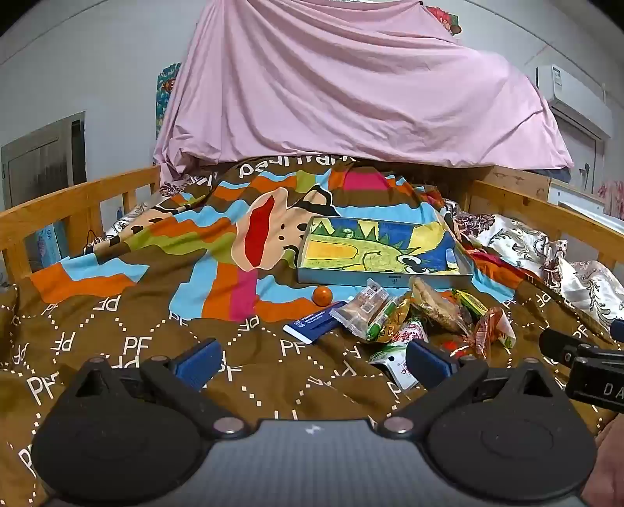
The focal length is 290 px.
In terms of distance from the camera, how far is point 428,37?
0.888 m

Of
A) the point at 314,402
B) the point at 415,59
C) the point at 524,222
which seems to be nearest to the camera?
the point at 314,402

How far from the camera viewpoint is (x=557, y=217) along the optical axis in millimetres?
508

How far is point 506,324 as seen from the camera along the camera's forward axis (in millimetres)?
323

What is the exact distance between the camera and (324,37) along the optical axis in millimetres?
801

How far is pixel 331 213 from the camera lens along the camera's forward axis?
2.500 feet

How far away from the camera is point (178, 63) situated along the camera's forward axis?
94.6 cm

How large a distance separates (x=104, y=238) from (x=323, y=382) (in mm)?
519

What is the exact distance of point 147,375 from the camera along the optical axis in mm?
77

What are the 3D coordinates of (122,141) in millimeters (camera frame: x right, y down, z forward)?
(-927, -625, 1072)

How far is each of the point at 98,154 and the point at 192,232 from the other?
1.139m

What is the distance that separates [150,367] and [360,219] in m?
0.699

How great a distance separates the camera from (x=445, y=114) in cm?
77.7

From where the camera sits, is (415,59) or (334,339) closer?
(334,339)

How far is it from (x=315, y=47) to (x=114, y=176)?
0.815 metres

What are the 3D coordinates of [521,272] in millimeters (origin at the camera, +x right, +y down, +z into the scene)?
(397, 5, 450)

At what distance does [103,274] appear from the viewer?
342mm

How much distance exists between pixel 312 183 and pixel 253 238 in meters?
0.291

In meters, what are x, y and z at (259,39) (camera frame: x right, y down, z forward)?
(-0.213, -0.905, 0.853)

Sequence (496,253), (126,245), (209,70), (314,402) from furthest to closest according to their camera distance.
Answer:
(209,70) → (496,253) → (126,245) → (314,402)

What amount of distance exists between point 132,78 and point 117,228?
1022 mm

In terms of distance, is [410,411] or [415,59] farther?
[415,59]

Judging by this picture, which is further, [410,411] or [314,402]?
[314,402]
